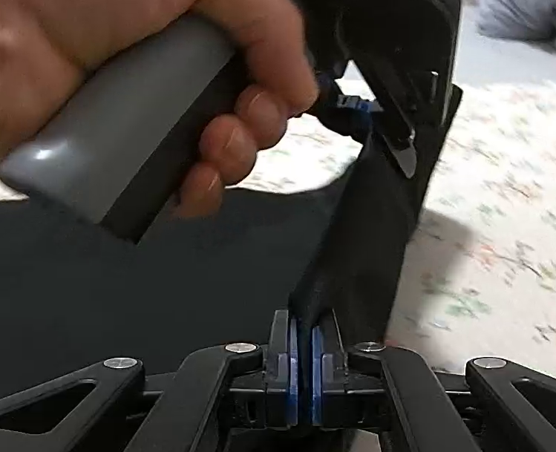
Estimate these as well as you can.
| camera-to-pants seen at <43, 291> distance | 309 millimeters. |
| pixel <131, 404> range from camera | 83 millimeters. |
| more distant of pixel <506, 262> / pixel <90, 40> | Pixel <506, 262>. |
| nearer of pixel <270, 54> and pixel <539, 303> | Pixel <270, 54>. |
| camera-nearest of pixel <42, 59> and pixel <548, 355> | Pixel <42, 59>. |
